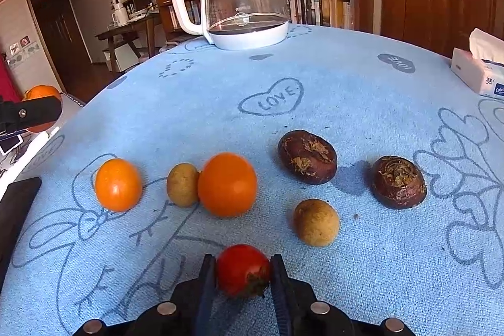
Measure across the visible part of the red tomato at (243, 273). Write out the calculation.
True span ≈ 2.6 cm
Edges: (243, 244), (243, 297)
Span in pixels = 297 - 244 = 53 px
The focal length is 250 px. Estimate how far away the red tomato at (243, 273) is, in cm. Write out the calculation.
Depth = focal length * true span / span in pixels = 250 * 2.6 / 53 = 12.3 cm
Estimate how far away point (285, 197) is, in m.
0.160
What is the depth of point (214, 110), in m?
0.240
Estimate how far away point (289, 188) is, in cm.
16.5
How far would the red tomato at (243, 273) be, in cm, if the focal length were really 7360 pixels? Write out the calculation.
Depth = focal length * true span / span in pixels = 7360 * 2.6 / 53 = 361.1 cm
